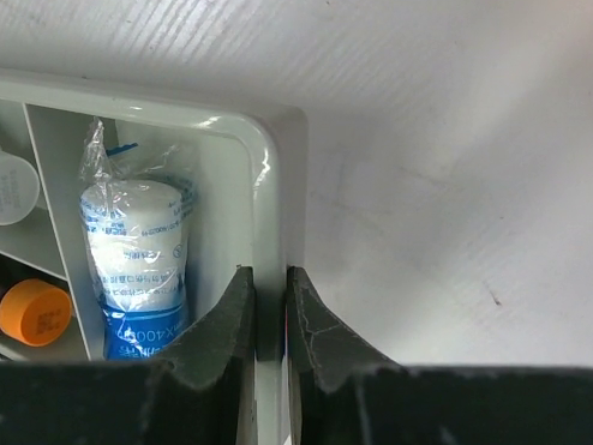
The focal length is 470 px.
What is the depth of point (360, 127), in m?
0.21
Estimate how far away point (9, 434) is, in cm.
3.1
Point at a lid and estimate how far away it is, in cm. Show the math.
Pixel: (34, 311)
Edges: (3, 296), (65, 327)
Size in the image = sqrt((65 - 3)^2 + (327 - 296)^2) = 69 px
Real size ≈ 3.2 cm
Distance = focal length * real size / size in the image = 470 * 3.2 / 69 = 21.8 cm
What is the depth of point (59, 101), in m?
0.14
